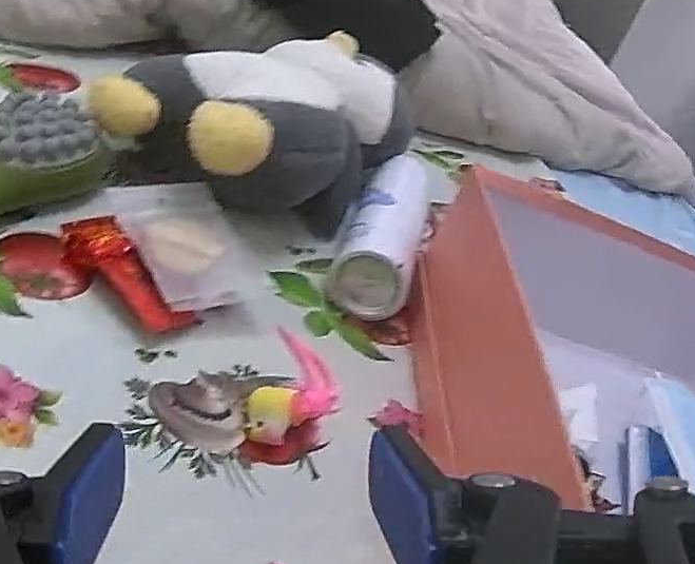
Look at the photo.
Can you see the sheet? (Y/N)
Y
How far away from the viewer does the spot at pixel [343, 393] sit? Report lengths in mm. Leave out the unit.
512
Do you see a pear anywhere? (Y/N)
N
